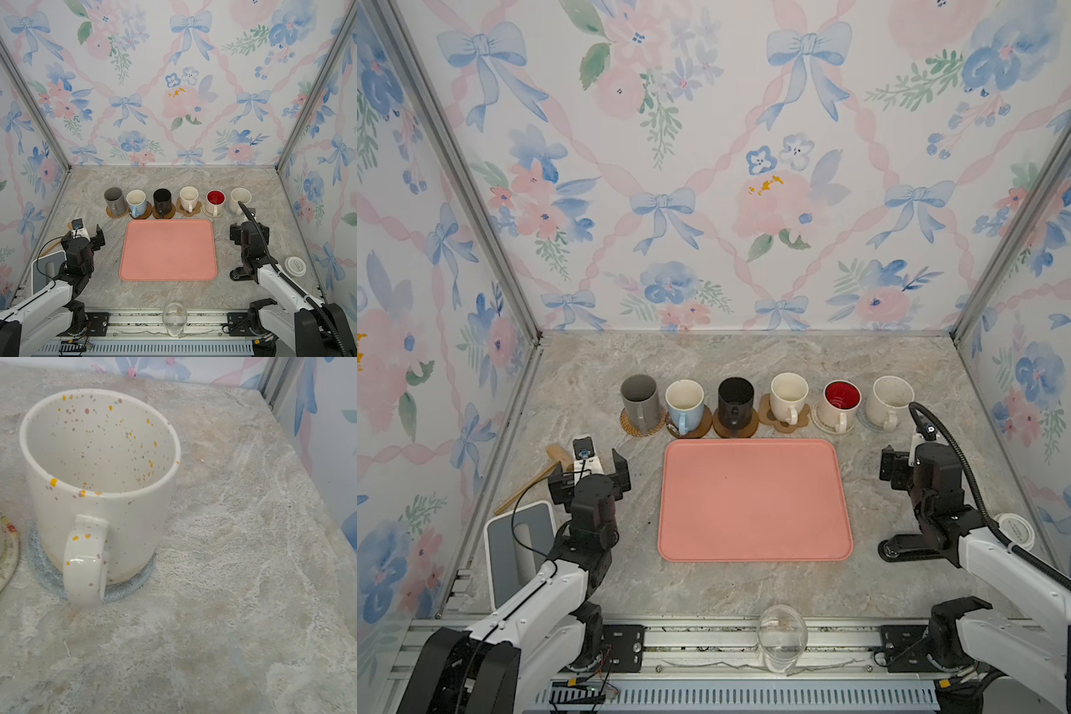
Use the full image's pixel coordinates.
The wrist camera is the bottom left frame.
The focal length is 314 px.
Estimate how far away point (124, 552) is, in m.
0.191
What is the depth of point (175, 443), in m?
0.185
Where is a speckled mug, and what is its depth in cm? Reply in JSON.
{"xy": [122, 507], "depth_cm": 15.9}
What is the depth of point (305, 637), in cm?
24.9
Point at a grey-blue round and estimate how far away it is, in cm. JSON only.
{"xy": [131, 584], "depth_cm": 23.8}
